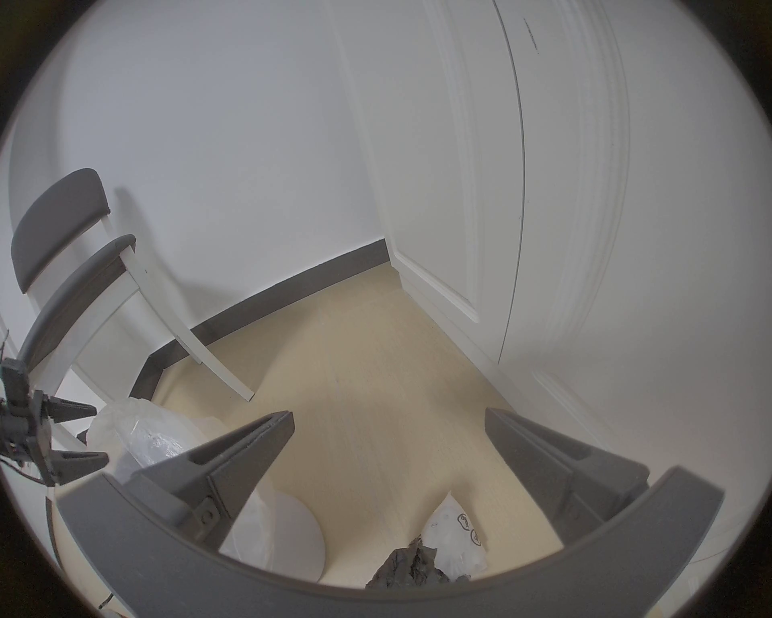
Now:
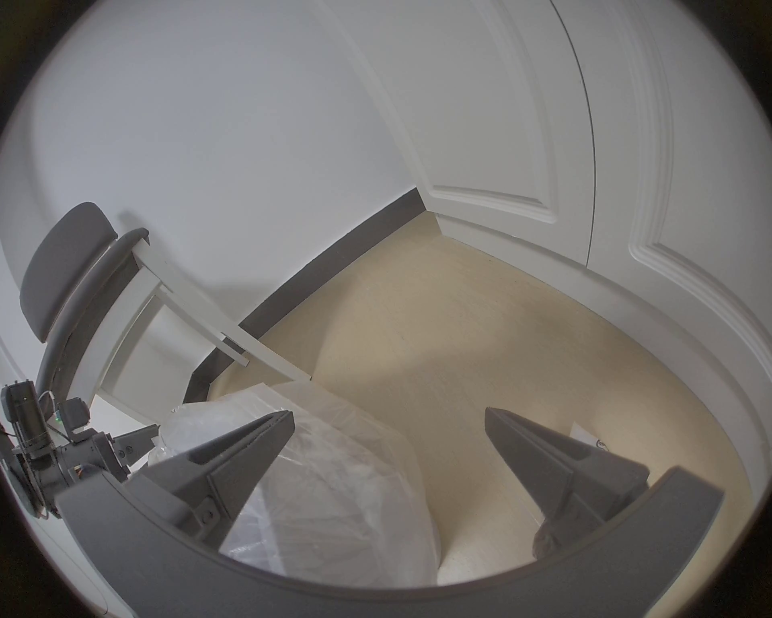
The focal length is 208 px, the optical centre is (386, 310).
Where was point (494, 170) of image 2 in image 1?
[439, 261]
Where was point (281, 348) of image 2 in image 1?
[234, 357]
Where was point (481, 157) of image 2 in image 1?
[432, 246]
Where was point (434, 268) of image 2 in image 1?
[383, 320]
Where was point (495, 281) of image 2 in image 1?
[429, 348]
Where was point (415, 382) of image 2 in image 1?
[336, 422]
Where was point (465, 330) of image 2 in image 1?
[389, 388]
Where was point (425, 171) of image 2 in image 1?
[393, 232]
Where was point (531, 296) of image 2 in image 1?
[454, 371]
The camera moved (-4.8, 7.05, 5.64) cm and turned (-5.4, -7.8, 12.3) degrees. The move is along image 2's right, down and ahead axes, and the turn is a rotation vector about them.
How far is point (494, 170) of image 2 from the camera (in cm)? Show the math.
In image 1: (439, 261)
Lens distortion: too large to triangulate
Estimated depth ~ 23.9 cm
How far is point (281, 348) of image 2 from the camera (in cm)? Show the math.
In image 1: (234, 357)
Lens distortion: too large to triangulate
Estimated depth ~ 59.1 cm
